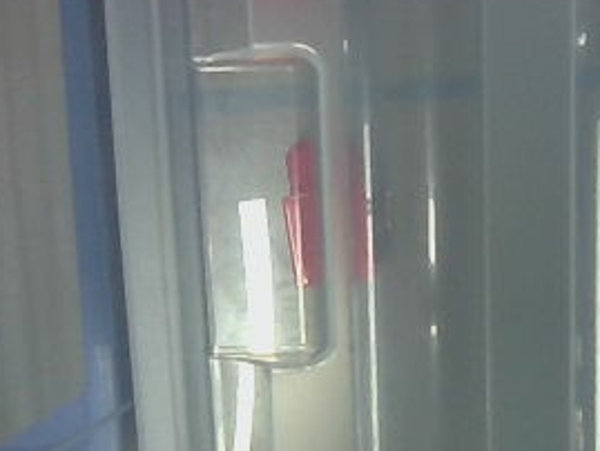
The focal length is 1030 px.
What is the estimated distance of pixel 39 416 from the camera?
1.182 feet

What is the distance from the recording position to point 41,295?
36.6 centimetres

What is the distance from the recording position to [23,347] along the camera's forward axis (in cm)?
35.2

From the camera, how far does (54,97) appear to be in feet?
1.254
